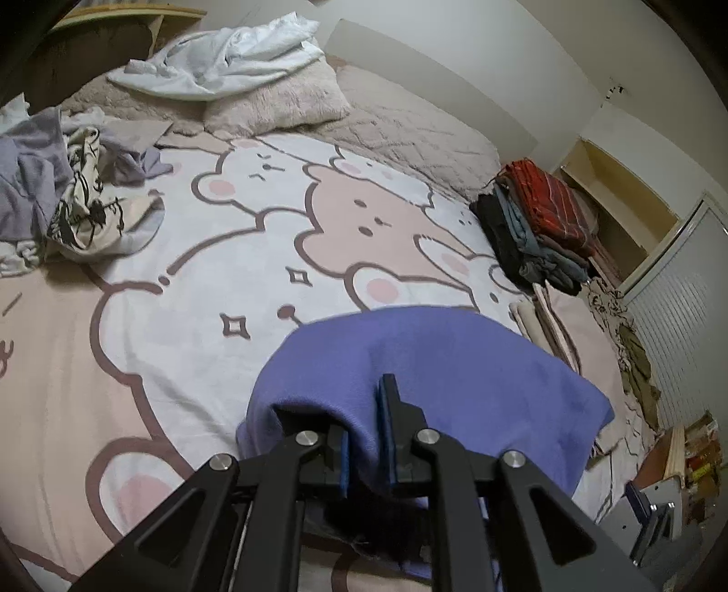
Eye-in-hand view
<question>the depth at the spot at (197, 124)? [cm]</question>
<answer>Maybe 41 cm.</answer>
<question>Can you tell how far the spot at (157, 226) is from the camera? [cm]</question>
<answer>It's roughly 26 cm from the lens.</answer>
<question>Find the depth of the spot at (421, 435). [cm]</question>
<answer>Depth: 8 cm.</answer>
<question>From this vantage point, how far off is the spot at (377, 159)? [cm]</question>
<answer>67 cm or so.</answer>
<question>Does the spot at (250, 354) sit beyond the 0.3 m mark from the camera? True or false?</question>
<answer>False.</answer>
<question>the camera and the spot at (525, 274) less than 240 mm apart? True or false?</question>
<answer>False.</answer>
